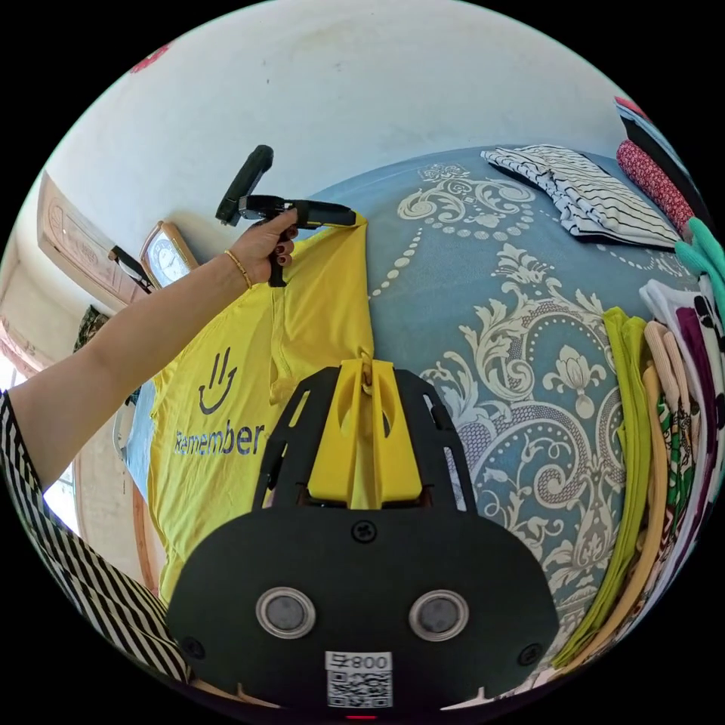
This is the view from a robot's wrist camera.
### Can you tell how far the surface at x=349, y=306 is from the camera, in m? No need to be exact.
Approximately 0.26 m.

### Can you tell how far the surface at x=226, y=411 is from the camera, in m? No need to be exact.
Approximately 0.30 m.

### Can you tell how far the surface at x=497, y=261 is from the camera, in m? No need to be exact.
Approximately 0.20 m.

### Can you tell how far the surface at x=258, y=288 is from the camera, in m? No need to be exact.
Approximately 0.40 m.

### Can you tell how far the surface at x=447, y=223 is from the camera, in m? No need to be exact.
Approximately 0.26 m.

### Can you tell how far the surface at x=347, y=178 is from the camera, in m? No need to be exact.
Approximately 0.50 m.

